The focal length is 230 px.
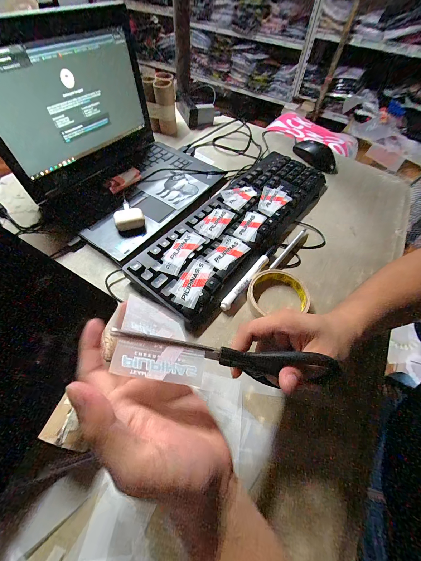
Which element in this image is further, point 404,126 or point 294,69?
point 294,69

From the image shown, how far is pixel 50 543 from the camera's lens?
7.53 inches

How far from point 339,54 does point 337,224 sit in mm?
2355

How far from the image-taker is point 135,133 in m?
0.538

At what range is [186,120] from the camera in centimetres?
64.4

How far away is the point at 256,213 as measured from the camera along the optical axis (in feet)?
1.336

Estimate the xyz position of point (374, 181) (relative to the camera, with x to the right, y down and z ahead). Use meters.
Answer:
(0.401, -0.240, 0.554)

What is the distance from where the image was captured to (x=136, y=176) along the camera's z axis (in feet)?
1.575

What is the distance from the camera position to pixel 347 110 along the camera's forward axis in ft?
6.834

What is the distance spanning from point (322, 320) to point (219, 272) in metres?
0.154

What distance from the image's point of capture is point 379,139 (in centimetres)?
162.2

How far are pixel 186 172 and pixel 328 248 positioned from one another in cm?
33.4

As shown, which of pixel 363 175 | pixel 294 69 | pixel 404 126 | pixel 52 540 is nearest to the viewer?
pixel 52 540

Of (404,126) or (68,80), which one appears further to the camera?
(404,126)

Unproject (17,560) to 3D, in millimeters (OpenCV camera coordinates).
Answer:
(-156, 225, 183)

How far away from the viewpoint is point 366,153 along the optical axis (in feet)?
5.354

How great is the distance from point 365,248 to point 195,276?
12.73 inches

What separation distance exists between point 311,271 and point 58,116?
0.512 metres

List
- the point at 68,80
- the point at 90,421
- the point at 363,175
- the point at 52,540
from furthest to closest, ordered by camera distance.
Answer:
the point at 363,175, the point at 68,80, the point at 52,540, the point at 90,421

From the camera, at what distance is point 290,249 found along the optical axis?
15.77 inches

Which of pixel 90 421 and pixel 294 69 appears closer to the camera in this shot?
pixel 90 421

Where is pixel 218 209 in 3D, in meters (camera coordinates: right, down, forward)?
(0.014, -0.127, 0.405)

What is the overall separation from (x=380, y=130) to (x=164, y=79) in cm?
176.6
